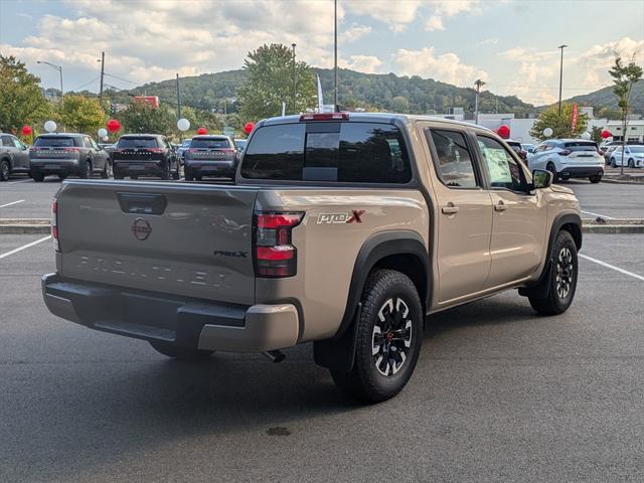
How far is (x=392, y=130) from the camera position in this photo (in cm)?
487

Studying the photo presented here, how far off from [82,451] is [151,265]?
1.09 metres

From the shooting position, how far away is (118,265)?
409cm

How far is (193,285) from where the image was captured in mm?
3762

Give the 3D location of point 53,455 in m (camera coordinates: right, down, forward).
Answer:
(-1.44, 1.15, 3.55)

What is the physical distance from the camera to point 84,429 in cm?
390

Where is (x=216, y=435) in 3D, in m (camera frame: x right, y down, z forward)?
(-0.61, 1.12, 3.84)

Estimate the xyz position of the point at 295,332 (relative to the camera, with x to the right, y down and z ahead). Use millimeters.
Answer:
(-147, 503, 3660)

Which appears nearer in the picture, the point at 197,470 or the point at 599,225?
the point at 197,470

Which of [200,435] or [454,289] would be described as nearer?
[200,435]

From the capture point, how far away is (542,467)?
3.46m

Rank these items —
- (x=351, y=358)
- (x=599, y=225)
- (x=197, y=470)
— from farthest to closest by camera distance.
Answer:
(x=599, y=225), (x=351, y=358), (x=197, y=470)

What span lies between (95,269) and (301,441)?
5.56 ft

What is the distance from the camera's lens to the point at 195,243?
3.72 meters

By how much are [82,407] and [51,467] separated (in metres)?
0.84

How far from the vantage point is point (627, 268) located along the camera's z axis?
9156 millimetres

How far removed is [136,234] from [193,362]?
5.20 feet

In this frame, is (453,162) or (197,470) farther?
(453,162)

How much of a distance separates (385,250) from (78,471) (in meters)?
2.16

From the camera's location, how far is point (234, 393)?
4.52m

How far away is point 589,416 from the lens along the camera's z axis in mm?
4133

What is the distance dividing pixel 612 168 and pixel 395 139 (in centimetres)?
4112

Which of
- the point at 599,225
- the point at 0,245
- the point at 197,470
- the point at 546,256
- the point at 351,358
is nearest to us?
the point at 197,470
